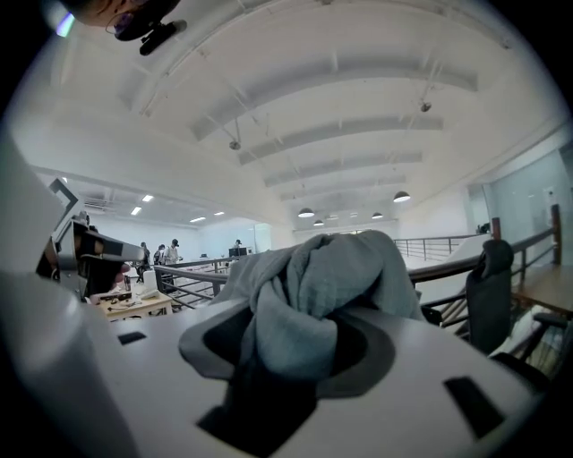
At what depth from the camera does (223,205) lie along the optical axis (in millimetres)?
2978

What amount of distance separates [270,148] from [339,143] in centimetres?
182.1

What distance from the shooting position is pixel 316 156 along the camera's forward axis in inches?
145.20

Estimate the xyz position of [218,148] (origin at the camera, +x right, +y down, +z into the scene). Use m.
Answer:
(-1.647, -1.966, 2.703)

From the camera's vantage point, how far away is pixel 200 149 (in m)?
2.268

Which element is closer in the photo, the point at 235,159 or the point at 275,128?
the point at 275,128

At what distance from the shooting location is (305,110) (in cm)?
210.2

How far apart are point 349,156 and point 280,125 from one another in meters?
2.395

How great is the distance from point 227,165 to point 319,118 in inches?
97.08

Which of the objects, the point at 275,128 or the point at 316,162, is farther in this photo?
the point at 316,162

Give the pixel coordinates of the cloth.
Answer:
(313, 278)

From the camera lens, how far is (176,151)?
182.1cm

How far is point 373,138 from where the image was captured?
274.2 centimetres

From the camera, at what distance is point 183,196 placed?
6.612 feet

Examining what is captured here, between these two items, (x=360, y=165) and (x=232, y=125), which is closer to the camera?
(x=232, y=125)

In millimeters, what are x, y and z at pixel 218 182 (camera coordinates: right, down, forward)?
(-1607, -1144, 2867)

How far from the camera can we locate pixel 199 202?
2.353 metres

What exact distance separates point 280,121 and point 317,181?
2.855 m
